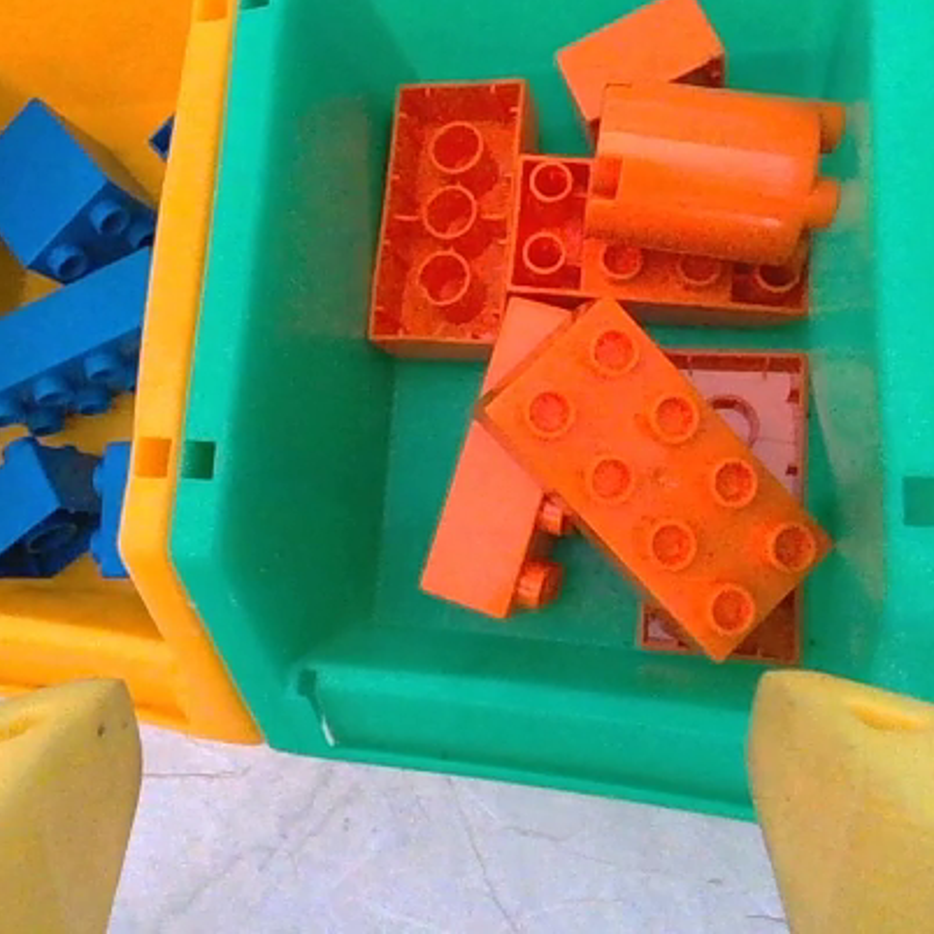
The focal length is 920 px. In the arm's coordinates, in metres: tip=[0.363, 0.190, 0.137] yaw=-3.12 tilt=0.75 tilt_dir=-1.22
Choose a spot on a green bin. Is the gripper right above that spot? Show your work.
Green bin: at (321, 168)
Going straight down, the gripper lands at: (570, 670)
Offset right in the picture ≈ -0.045 m
Offset up in the picture ≈ 0.100 m
Picture right, in the arm's axes = (cos(yaw), sin(yaw)) = (cos(-3.12), sin(-3.12)) = (-1.000, -0.022)
Picture up, in the arm's axes = (-sin(yaw), cos(yaw)) = (0.022, -1.000)
Move = offset right × picture right + offset up × picture up = -0.045 × (-1.000, -0.022) + 0.100 × (0.022, -1.000) = (0.047, -0.099) m
Target = tip + move = (0.363, 0.190) + (0.047, -0.099) = (0.410, 0.091) m
Distance to move = √(0.047² + (-0.099)²) = 0.110 m
Lined up (within 0.02 m)? 0.110 ≥ 0.02, so no
